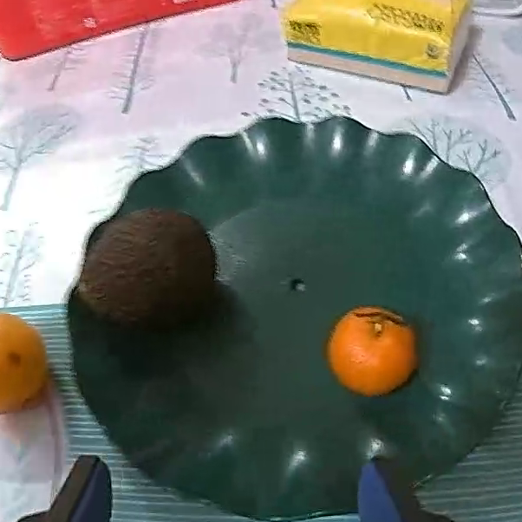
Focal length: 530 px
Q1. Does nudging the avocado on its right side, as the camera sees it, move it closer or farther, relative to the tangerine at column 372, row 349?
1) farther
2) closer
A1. 1

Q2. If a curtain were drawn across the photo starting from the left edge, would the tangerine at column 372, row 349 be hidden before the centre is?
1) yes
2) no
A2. 2

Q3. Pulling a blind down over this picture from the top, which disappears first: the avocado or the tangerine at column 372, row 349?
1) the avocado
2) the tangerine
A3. 1

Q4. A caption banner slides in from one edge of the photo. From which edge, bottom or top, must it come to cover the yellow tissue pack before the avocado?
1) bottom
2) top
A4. 2

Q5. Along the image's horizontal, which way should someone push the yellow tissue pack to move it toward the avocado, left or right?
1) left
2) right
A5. 1

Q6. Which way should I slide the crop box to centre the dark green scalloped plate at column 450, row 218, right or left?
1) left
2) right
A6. 2

